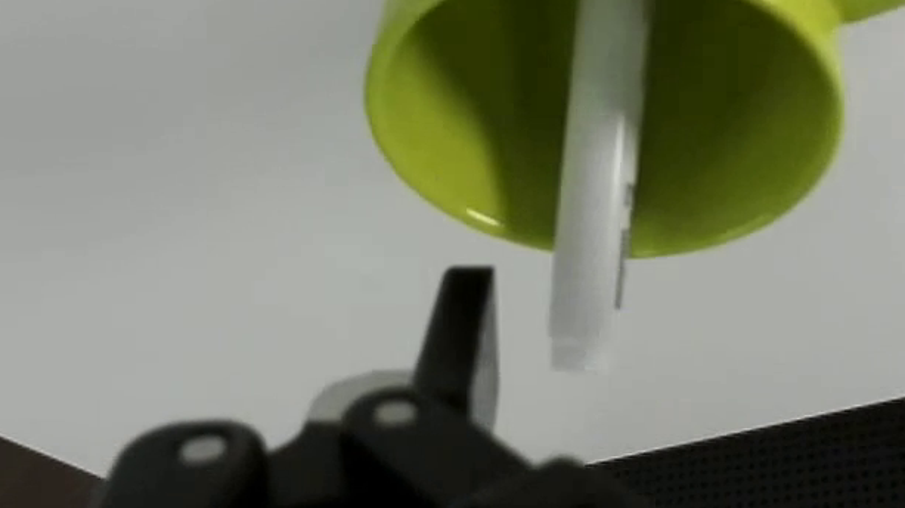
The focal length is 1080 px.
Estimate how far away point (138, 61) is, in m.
0.33
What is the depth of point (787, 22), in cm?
17.4
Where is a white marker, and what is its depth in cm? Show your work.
Pixel: (600, 174)
Edges: (563, 165), (637, 172)
Apparent span = √((637 - 563)² + (172 - 165)²) = 74 px
Physical span ≈ 1.4 cm
Depth = focal length · physical span / apparent span = 1080 · 1.4 / 74 = 20.4 cm
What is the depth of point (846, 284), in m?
0.41
